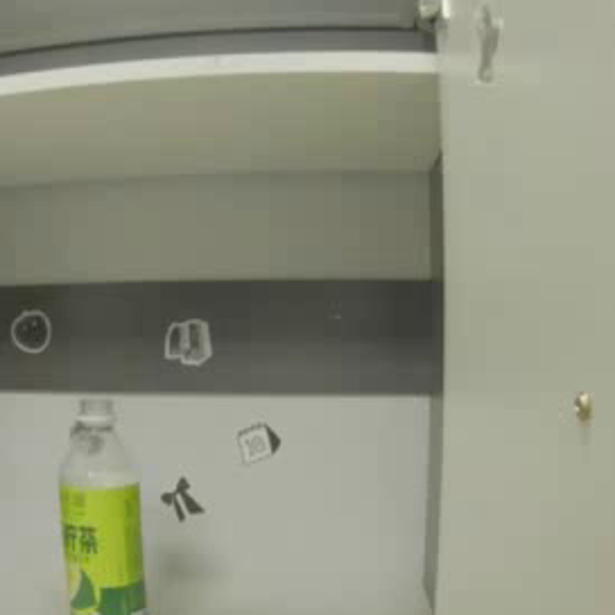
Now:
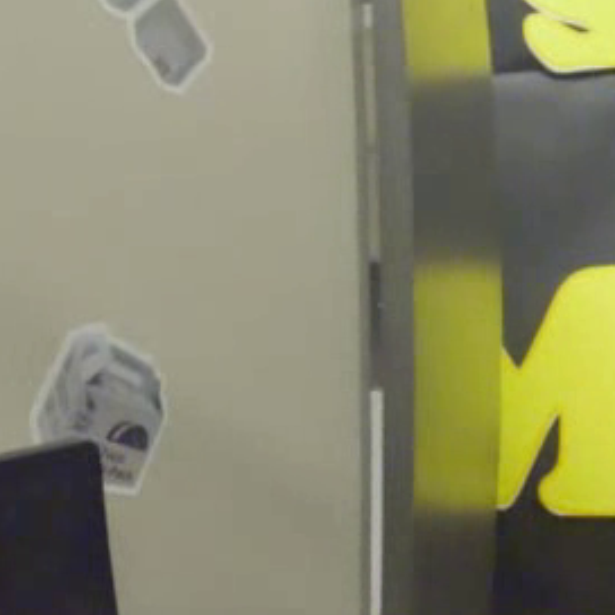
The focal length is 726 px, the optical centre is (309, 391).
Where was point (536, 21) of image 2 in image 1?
hidden
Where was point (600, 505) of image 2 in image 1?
hidden
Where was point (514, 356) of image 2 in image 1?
hidden
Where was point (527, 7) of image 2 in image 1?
hidden
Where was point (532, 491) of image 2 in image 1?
hidden
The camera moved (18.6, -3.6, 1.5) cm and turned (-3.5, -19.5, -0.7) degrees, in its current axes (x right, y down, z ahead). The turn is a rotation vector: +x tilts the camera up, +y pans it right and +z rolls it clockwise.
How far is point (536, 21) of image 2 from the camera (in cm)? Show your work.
Same point in image 1: hidden, so can't triangulate
Depth ≈ 71.4 cm
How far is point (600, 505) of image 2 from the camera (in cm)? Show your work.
Same point in image 1: hidden, so can't triangulate
Depth ≈ 74.4 cm
